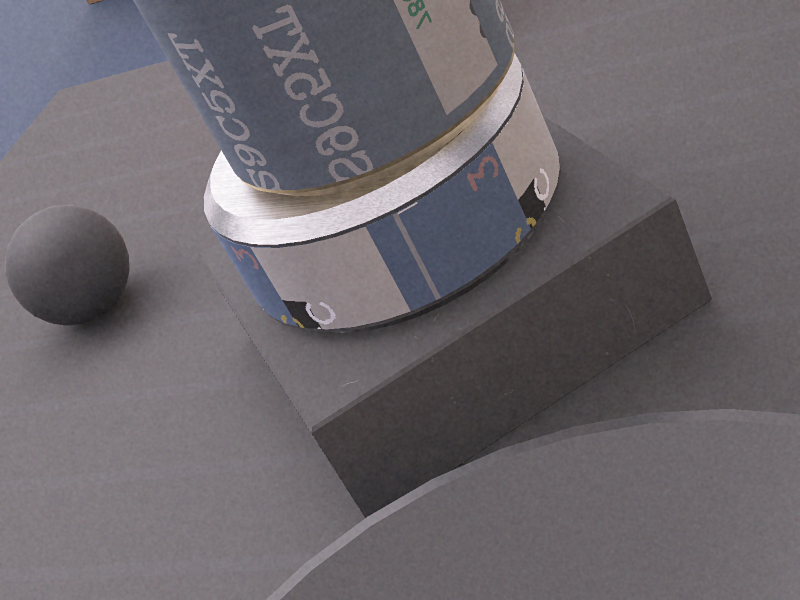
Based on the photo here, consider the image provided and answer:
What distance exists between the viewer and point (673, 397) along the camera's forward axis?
299 millimetres

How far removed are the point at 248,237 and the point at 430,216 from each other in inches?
1.70

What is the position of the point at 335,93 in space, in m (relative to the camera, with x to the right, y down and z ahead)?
(-0.013, -0.043, 0.273)

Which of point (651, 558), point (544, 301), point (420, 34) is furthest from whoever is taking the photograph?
point (544, 301)

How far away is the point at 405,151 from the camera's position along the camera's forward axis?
0.926ft

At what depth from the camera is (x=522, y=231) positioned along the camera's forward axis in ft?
0.997

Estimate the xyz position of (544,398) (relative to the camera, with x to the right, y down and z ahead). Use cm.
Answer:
(3.4, 2.3, 31.1)

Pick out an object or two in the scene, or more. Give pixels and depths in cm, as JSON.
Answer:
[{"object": "ball", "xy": [67, 265], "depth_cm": 41.5}]

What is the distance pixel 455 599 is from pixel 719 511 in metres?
0.055

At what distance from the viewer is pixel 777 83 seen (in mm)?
381

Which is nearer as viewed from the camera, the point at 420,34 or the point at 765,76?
the point at 420,34

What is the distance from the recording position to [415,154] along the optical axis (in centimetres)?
28.4

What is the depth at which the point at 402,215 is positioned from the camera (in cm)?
28.7

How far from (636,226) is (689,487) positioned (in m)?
0.071

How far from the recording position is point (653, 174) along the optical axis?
37.1 centimetres

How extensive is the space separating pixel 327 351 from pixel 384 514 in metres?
0.053

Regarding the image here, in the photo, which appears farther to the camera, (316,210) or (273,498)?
(273,498)

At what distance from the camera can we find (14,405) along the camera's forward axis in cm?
41.9
